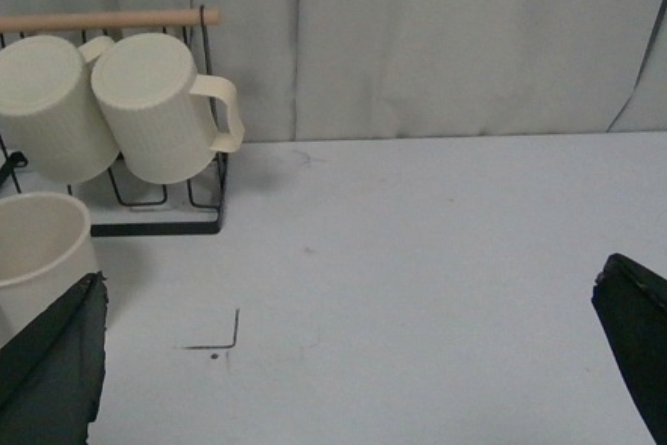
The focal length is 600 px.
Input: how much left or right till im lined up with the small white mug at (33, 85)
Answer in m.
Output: 0.182 to the left
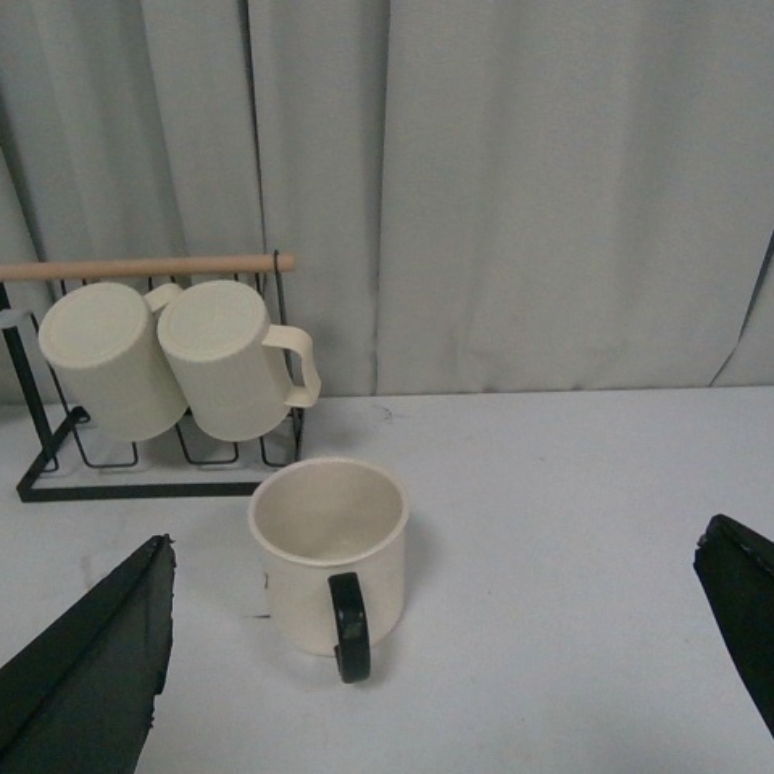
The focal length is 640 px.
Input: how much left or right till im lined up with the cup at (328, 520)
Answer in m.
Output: 0.029 to the left
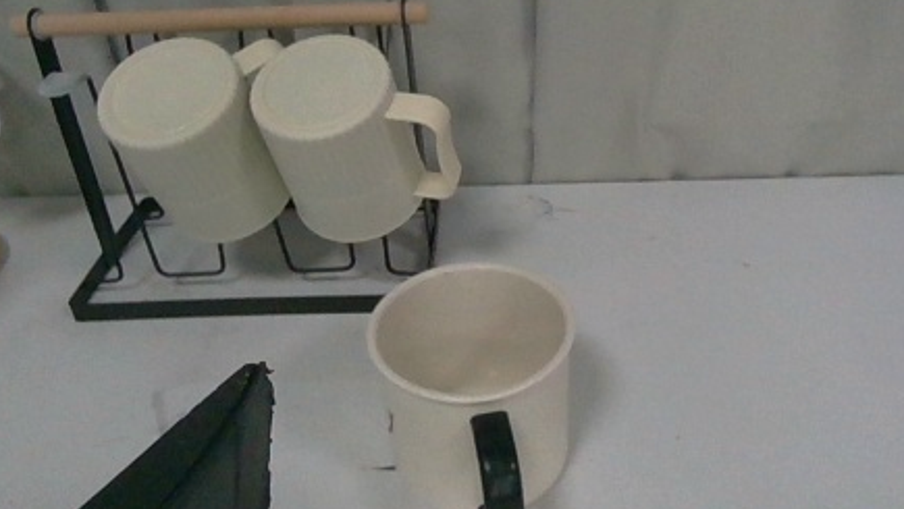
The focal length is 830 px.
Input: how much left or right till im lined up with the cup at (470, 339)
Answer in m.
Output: 0.029 to the left
